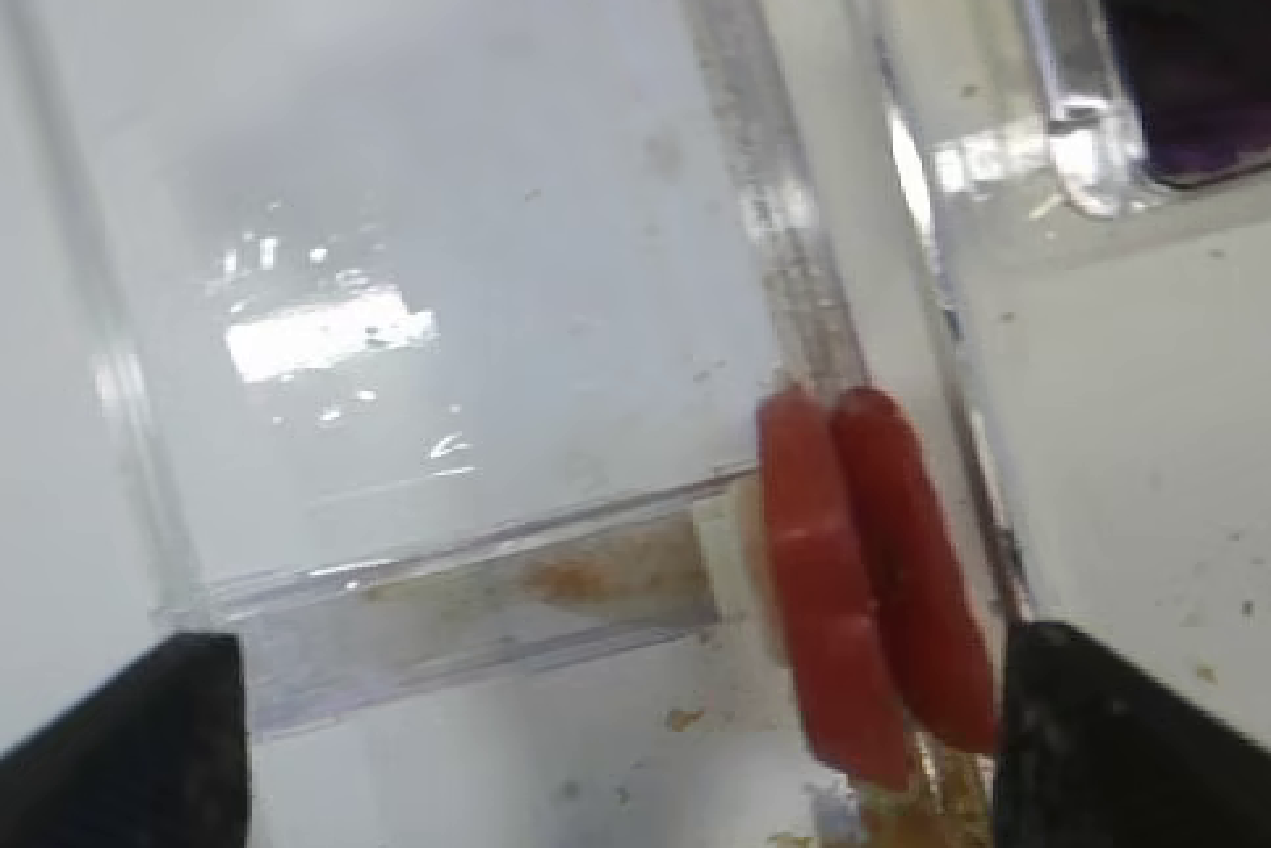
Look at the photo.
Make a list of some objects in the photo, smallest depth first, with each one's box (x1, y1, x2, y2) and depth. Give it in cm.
1. red pepper piece: [756, 389, 909, 790]; 24.6 cm
2. red pepper piece: [830, 389, 998, 753]; 24.9 cm

